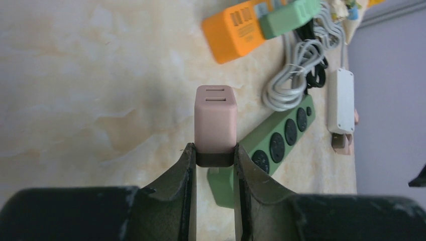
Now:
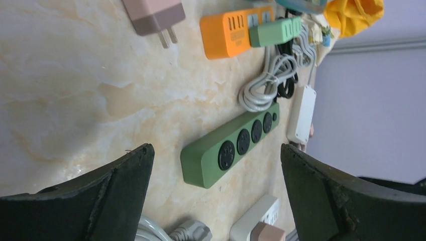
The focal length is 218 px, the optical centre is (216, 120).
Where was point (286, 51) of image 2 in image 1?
[307, 35]
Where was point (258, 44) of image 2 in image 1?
[273, 35]
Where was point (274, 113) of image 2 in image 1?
[307, 107]
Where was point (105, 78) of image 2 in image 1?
[102, 111]
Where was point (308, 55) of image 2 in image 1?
[334, 35]
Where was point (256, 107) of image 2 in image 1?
[285, 105]
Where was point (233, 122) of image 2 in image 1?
[261, 127]
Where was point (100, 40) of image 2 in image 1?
[88, 71]
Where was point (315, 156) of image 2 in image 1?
[366, 144]
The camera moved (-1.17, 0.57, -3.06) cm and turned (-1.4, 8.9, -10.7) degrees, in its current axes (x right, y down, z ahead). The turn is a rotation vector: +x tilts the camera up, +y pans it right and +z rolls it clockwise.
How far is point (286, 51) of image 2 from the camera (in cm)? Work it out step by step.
Same point in image 1: (307, 35)
Lens distortion: small
With the camera's turn undone = (307, 35) rotated by (1.4, -8.9, 10.7) degrees = (284, 48)
Parallax in y = 48 − 51 = -3 px, too small to triangulate
Depth by eye ≈ 44.3 cm
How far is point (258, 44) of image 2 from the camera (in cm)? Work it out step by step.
Same point in image 1: (273, 35)
Lens distortion: small
With the camera's turn undone = (273, 35) rotated by (1.4, -8.9, 10.7) degrees = (253, 40)
Parallax in x = 253 − 258 = -5 px, too small to triangulate
Depth by eye ≈ 28.0 cm
